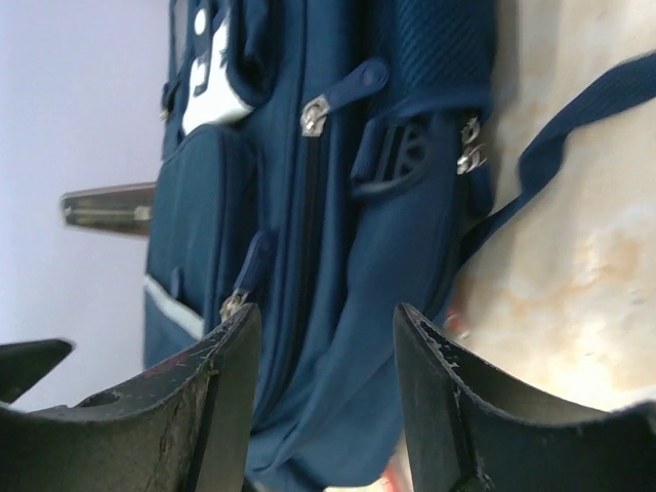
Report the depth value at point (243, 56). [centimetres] About 21.8 cm.
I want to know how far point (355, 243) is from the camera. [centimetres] 20.5 cm or so.
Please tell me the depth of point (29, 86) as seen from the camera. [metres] Somewhere near 0.679 m.
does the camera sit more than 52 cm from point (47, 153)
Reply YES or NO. YES
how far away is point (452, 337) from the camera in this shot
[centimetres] Roughly 24.0 cm from the viewpoint.
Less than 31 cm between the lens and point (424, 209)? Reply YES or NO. YES
